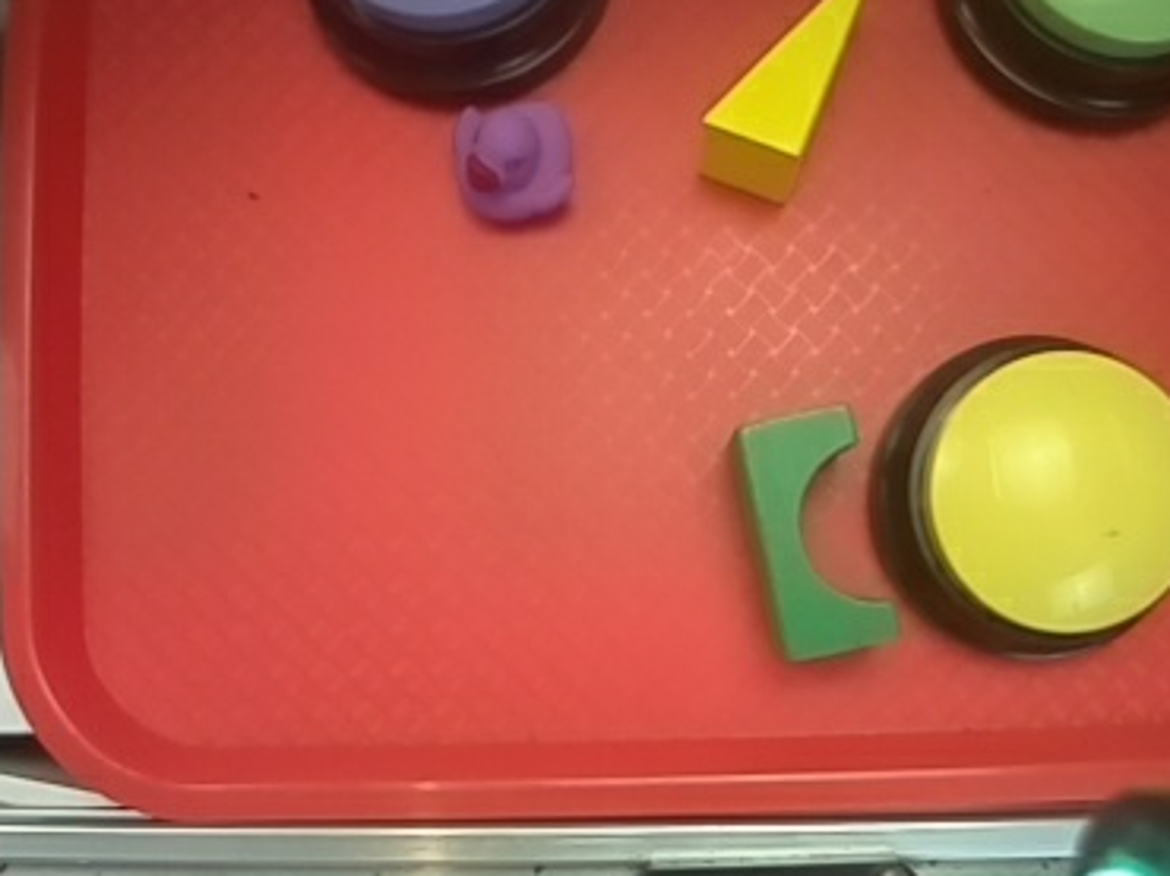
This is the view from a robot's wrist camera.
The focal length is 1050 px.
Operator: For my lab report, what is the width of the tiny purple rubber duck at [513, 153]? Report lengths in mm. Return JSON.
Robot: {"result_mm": 30}
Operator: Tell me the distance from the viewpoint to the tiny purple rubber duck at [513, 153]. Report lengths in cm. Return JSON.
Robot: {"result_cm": 26.7}
